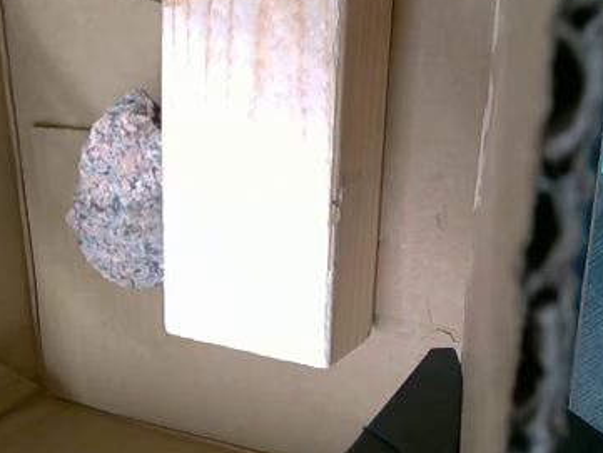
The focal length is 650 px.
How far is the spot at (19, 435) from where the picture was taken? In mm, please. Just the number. 280
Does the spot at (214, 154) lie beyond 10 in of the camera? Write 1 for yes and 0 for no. 0
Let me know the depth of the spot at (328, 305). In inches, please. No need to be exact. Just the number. 8
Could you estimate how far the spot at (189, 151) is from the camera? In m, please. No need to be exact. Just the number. 0.20
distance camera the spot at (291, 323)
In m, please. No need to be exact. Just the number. 0.20
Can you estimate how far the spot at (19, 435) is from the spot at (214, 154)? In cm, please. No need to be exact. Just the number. 16
